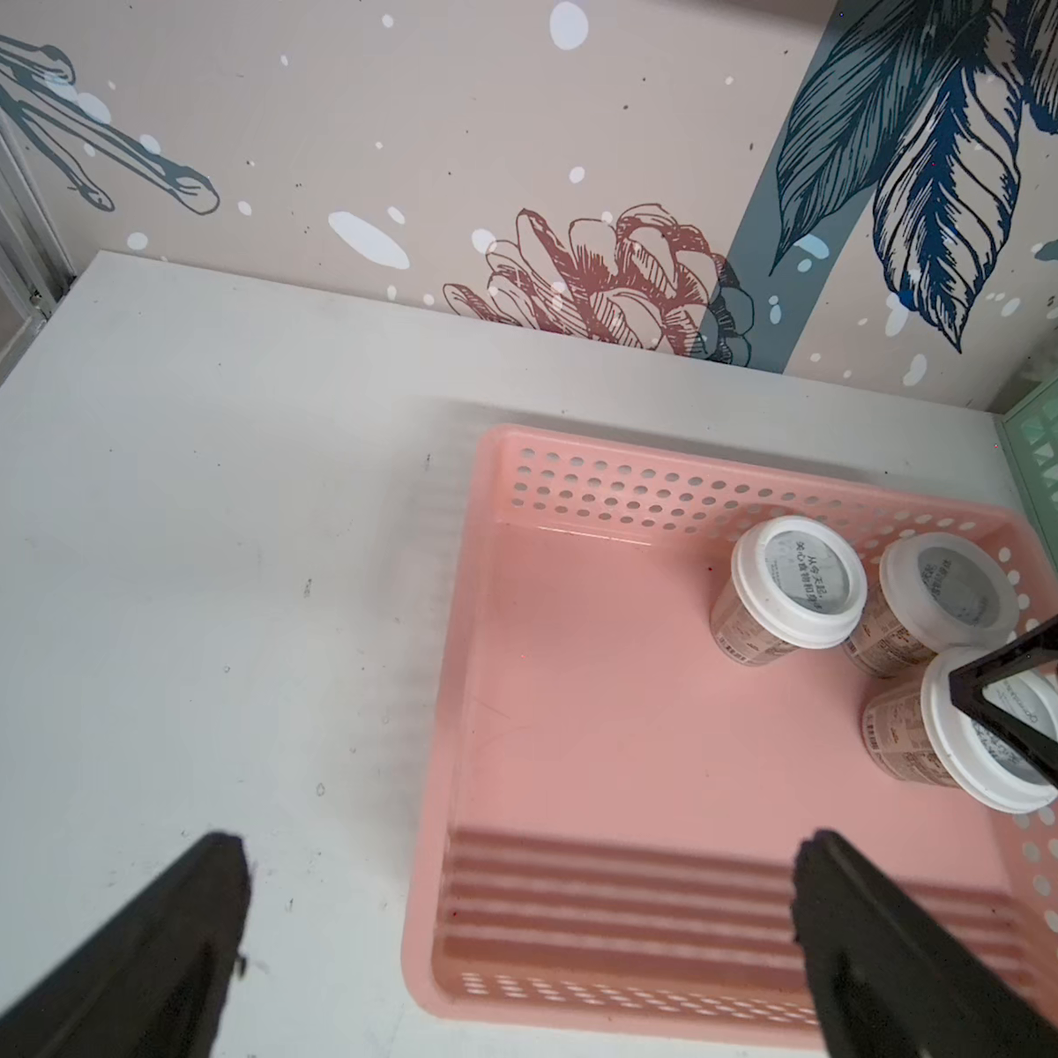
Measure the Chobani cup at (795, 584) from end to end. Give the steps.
Actual size ~ 8.3 cm
Opposite edges: (766, 663), (819, 523)
Size in pixels = sqrt((819 - 766)**2 + (663 - 523)**2) = 150 px
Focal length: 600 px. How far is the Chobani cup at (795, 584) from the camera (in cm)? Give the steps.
Distance = focal length * actual size / size in pixels = 600 * 8.3 / 150 = 33.2 cm
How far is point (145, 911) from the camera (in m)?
0.08
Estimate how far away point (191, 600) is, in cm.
35.1
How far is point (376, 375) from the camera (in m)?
0.46
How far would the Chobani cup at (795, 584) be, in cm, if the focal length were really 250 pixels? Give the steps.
Distance = focal length * actual size / size in pixels = 250 * 8.3 / 150 = 13.8 cm
